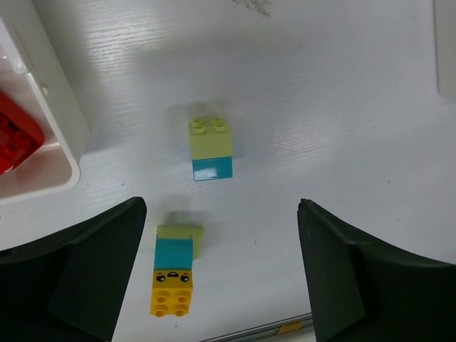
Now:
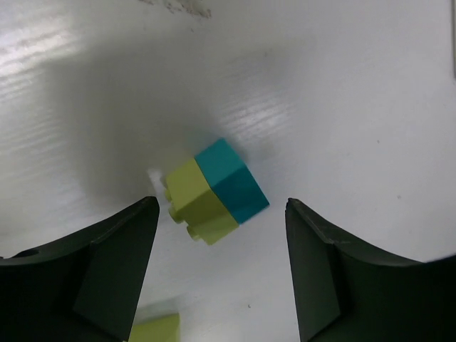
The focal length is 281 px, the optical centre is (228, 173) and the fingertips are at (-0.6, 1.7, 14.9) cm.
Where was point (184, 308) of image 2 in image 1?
[208, 225]
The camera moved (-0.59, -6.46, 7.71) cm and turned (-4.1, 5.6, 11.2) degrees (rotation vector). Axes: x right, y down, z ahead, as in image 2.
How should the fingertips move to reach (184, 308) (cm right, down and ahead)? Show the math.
Same point in image 1: (208, 225)
Lens distortion: small
Corrected for the turn = (208, 225) rotated by (4.1, -5.6, -11.2) degrees = (189, 211)
Disparity in y = 211 - 308 = -97 px
Pixels from centre = 211 - 173 = 38 px
Depth = (focal length · move down - pixels from centre · move ahead) / disparity = (281 · (-6.46) - 38 · 7.71) / (-97) = (-1815.26 - 292.98) / (-97) = -2108.24 / (-97) = 21.7 cm
Right of the camera = (x - centre x) · depth / focal length = (184 - 228) · 21.7 / 281 = -3.4 cm
Down from the camera = (y - centre y) · depth / focal length = (308 - 173) · 21.7 / 281 = 10.4 cm
Offset = (right, down, depth) - fingertips = (-3.4, 10.4, 21.7) - (-0.6, 1.7, 14.9) = (-2.8, 8.7, 6.8) cm
Between the fingers? no
